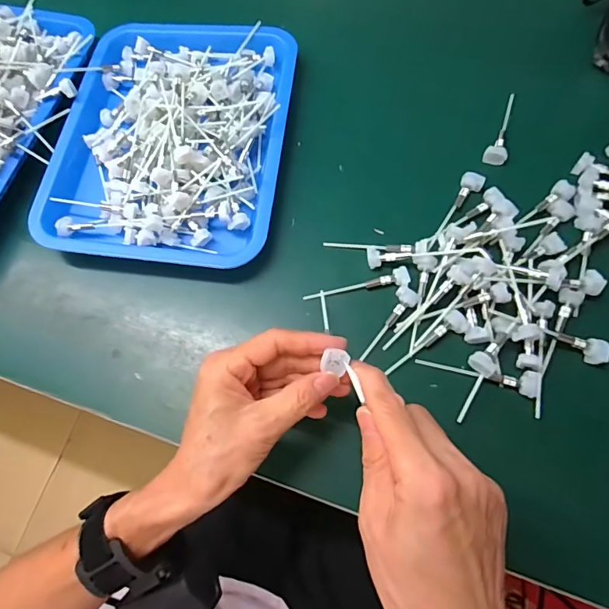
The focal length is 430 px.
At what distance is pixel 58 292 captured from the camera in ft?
1.253

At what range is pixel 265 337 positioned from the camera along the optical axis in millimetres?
273

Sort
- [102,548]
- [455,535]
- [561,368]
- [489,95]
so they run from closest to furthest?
[455,535] → [102,548] → [561,368] → [489,95]

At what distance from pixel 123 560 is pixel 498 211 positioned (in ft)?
1.247

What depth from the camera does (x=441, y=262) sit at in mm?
375

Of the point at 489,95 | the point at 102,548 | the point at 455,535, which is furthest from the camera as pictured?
the point at 489,95

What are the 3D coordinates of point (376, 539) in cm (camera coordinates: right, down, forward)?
(3.4, 11.5, 23.5)

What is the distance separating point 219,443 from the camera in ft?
0.829

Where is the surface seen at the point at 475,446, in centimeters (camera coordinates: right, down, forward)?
(12.0, 10.0, 34.1)

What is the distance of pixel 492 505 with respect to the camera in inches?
9.45

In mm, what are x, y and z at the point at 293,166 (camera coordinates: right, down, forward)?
(-13, -138, 422)

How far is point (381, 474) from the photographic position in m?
0.251

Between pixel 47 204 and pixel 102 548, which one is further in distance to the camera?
pixel 47 204

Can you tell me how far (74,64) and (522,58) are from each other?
503 mm

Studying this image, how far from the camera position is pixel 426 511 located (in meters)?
0.220

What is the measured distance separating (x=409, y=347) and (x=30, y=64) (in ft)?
1.568

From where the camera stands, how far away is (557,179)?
40.8 cm

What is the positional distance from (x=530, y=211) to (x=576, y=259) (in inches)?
2.09

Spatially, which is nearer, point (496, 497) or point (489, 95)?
point (496, 497)

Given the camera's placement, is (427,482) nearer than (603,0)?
Yes

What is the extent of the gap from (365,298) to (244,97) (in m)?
0.236

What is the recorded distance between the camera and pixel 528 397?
0.358 m

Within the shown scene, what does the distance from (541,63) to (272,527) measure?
57.4cm
